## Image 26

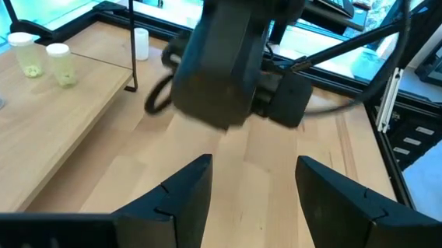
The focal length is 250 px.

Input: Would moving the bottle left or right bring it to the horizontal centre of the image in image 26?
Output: right
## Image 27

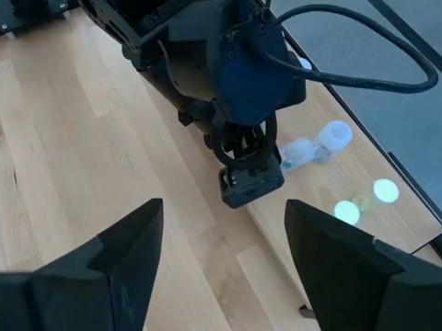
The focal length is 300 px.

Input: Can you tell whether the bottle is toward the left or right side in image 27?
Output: right
